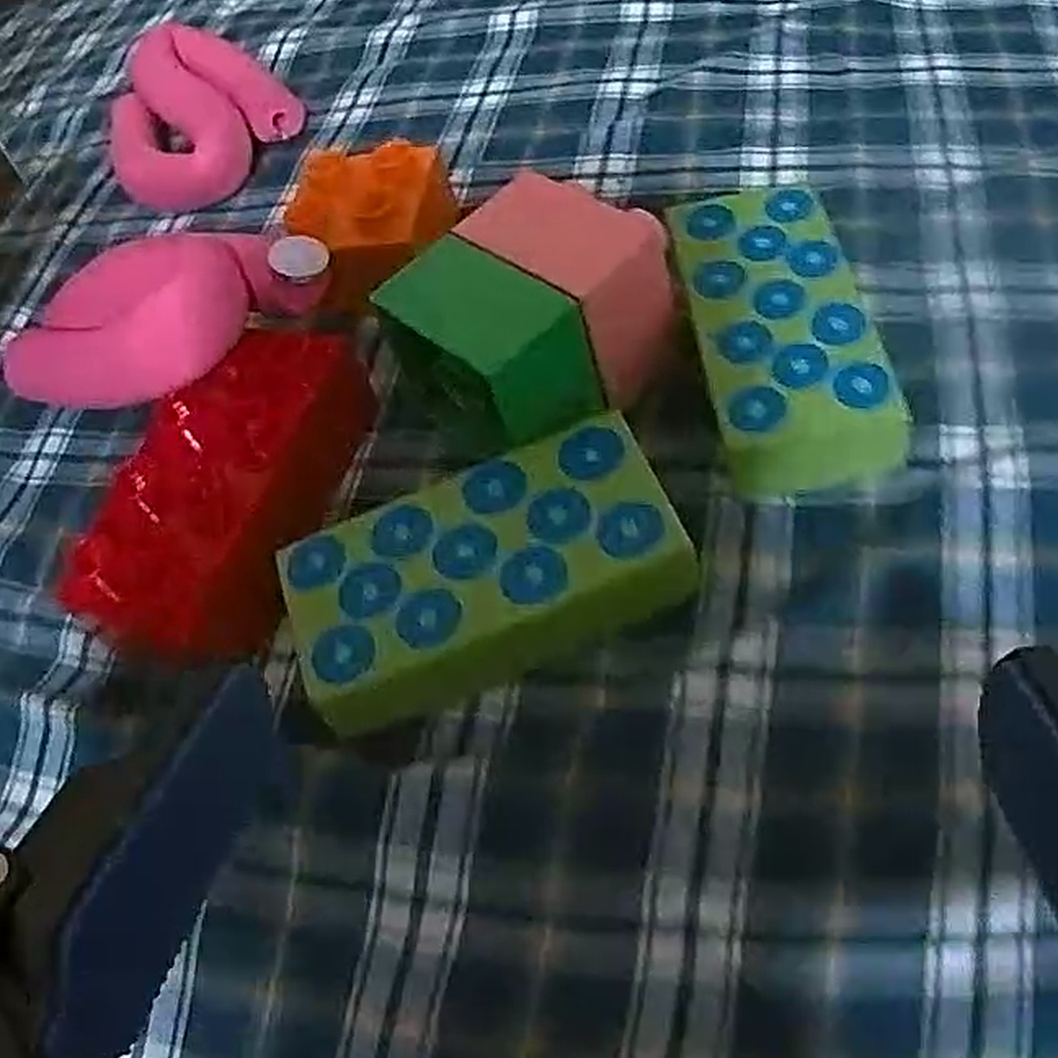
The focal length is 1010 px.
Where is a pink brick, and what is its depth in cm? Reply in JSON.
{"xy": [586, 257], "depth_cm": 15.8}
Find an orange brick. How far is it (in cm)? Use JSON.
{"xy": [374, 200], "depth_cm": 19.6}
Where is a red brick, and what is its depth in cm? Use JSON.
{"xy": [219, 493], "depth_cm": 15.2}
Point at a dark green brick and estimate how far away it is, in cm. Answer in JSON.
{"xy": [488, 355], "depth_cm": 14.8}
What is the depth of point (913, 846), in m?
0.119
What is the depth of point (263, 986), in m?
0.117
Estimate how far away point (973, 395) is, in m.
0.165
